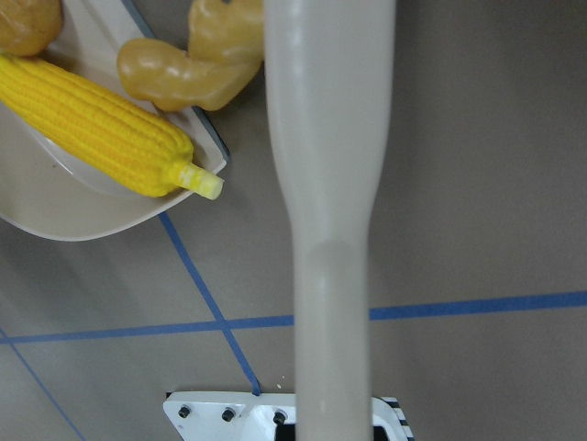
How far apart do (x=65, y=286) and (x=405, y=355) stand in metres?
0.354

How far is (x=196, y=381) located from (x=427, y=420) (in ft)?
0.746

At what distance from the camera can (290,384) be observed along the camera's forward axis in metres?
0.371

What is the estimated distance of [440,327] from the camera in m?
0.279

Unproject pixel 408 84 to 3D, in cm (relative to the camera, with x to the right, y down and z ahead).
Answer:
(5.8, -6.9, 21.7)

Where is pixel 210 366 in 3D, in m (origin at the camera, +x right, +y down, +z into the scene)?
(-0.081, 0.141, 0.407)

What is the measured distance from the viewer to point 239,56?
0.716 feet

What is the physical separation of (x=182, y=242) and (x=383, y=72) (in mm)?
248

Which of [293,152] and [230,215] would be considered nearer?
[293,152]

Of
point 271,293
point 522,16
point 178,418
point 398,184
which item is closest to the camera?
point 522,16

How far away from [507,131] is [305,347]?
152 millimetres

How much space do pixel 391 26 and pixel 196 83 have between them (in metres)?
0.130

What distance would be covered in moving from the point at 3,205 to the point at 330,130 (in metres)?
0.295

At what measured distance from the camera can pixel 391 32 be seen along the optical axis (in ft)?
0.445

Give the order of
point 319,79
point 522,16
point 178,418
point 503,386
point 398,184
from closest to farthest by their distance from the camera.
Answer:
point 319,79
point 522,16
point 398,184
point 503,386
point 178,418

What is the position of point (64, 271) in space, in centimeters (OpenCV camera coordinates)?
(-23.6, 5.4, 43.6)

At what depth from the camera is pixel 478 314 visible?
0.864 ft

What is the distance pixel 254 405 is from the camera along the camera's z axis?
1.254 feet

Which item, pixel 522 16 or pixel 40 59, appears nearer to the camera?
pixel 522 16

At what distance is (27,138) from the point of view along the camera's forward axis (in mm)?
338

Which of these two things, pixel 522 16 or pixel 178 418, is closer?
pixel 522 16

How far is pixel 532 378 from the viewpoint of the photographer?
10.58 inches

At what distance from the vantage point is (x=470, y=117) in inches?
8.38
